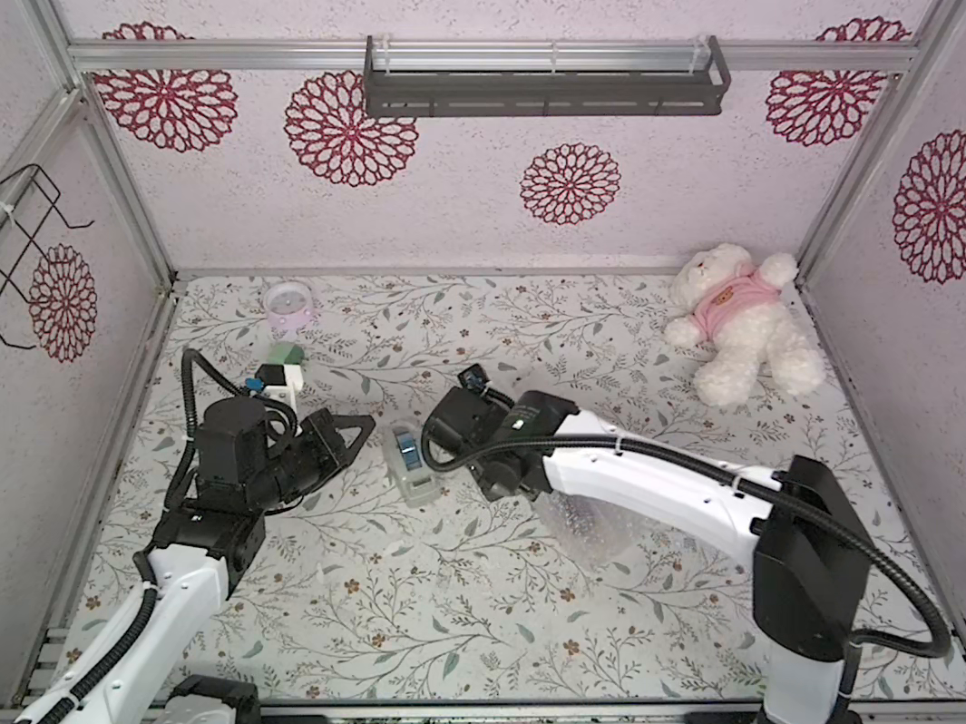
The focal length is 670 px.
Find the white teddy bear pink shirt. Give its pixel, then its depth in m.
(733, 307), 1.070 m
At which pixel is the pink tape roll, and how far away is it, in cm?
(292, 310), 115.1 cm
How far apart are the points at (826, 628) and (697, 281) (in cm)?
72.9
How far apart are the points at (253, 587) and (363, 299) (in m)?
0.519
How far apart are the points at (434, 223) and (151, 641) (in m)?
0.850
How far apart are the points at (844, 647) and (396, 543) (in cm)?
56.9
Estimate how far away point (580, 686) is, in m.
0.803
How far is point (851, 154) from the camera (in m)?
1.086
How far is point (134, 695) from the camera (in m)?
0.461
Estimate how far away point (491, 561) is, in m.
0.899
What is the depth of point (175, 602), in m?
0.526
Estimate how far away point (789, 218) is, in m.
1.198
